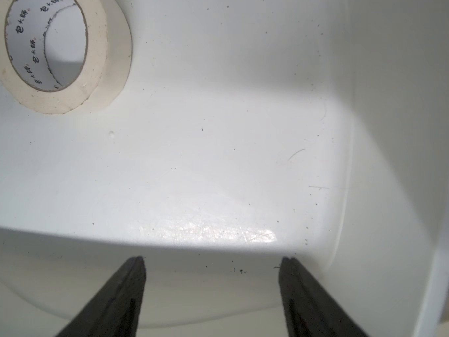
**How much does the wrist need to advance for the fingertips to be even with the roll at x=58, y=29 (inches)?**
7.2 in

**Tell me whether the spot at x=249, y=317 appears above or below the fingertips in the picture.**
below

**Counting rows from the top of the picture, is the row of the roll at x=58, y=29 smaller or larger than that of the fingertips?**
smaller

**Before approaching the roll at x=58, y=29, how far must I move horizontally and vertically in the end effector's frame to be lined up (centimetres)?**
16.0 cm to the left, 8.4 cm up

